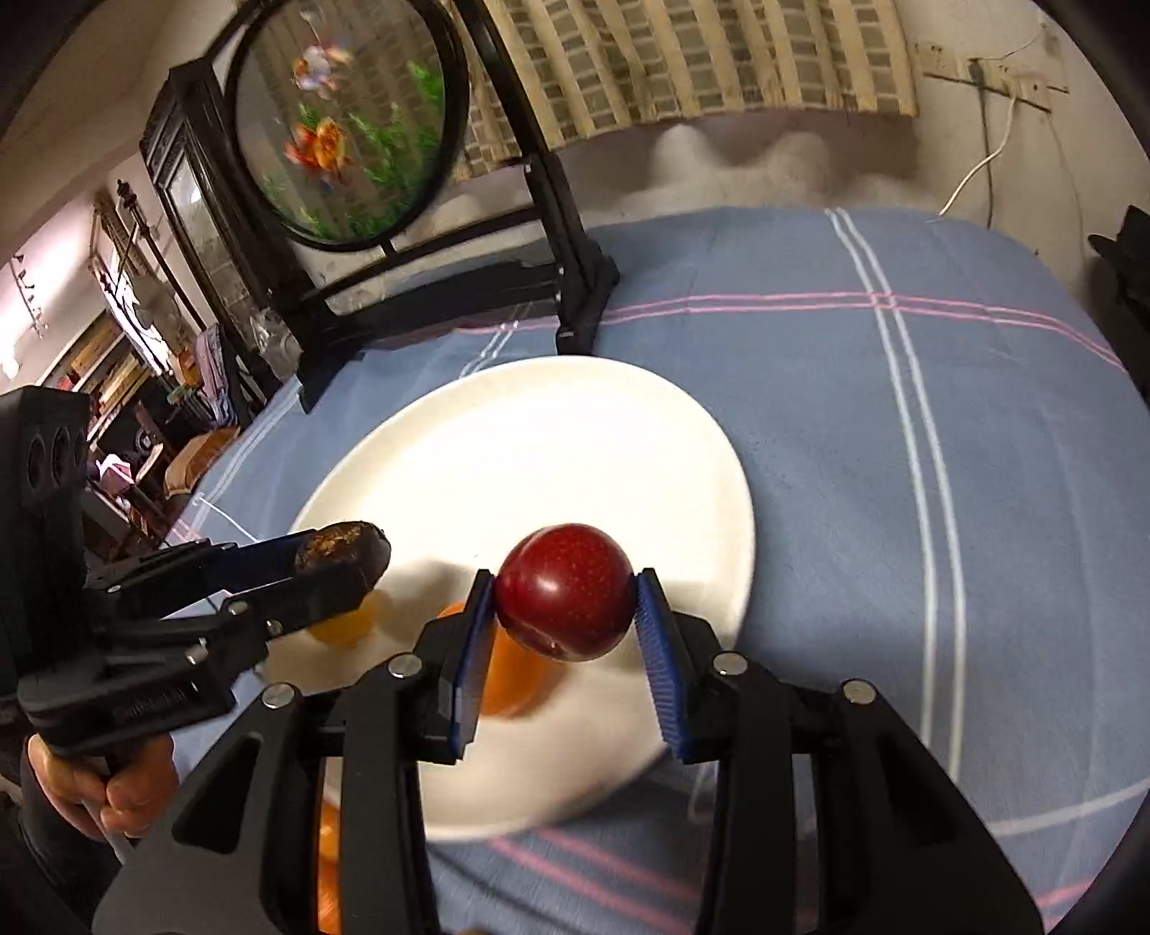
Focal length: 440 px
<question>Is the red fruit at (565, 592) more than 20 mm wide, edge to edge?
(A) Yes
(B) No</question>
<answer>A</answer>
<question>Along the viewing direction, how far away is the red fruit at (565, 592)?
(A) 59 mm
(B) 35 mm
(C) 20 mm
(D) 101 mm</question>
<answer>D</answer>
